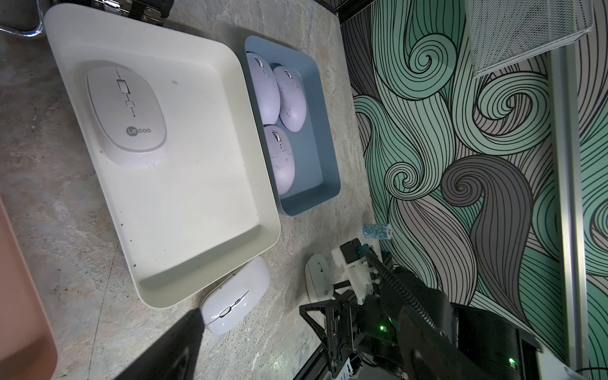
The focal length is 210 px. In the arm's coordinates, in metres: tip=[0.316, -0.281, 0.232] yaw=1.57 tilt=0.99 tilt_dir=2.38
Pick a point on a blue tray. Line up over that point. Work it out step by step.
Blue tray: at (315, 186)
Where the gripper would land: (162, 267)
Gap right in the image ≈ 0.275 m
Gap up in the image ≈ 0.130 m
Image right, in the arm's axes = (cos(yaw), sin(yaw)) = (cos(1.57), sin(1.57)) = (0.001, 1.000)
Image up, in the arm's axes = (-sin(yaw), cos(yaw)) = (-1.000, 0.001)
Move = gap right * image right + gap up * image up = 0.275 * (0.001, 1.000) + 0.130 * (-1.000, 0.001) = (-0.130, 0.275) m
Target = tip + move = (0.316, -0.281) + (-0.130, 0.275) = (0.186, -0.006) m
Length of the move = sqrt((-0.130)^2 + 0.275^2) = 0.304 m
Lined up already (within 0.02 m)? 0.304 >= 0.02, so no
